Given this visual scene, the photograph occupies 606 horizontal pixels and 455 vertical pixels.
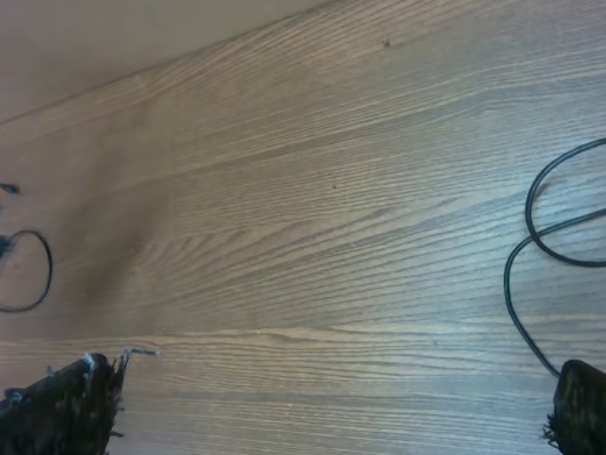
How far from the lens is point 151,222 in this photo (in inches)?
24.68

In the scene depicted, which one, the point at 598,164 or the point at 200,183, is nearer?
the point at 598,164

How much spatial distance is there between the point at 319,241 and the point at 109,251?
0.337m

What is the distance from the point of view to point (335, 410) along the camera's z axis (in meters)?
0.475

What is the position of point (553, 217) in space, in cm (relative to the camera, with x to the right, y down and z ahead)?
(23.0, -0.9, 38.5)

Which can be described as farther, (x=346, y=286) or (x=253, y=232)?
(x=253, y=232)

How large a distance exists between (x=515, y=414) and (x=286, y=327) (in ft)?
0.824

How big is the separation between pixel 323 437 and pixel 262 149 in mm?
338

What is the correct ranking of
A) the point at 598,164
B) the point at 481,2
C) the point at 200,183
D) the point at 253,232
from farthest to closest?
the point at 200,183 > the point at 253,232 > the point at 481,2 > the point at 598,164

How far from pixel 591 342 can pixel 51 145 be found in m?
0.798

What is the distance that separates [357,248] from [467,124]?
17.2 centimetres

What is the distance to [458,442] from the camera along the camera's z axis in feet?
1.352

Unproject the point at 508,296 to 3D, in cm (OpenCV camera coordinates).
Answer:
(19.3, 6.4, 39.8)

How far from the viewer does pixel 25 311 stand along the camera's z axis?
0.745 metres

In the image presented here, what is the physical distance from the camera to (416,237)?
0.447 meters

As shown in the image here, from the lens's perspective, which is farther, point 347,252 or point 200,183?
point 200,183

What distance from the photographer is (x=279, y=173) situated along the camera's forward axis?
533 millimetres

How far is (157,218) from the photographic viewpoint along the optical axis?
0.622 metres

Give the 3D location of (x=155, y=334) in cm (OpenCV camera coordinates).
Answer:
(-19.3, 14.1, 60.7)

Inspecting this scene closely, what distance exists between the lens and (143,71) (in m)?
0.659

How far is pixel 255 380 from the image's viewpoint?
526 mm

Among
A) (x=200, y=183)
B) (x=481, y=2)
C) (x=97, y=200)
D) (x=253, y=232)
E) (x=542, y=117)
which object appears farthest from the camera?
(x=97, y=200)

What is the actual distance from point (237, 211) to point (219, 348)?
0.552ft
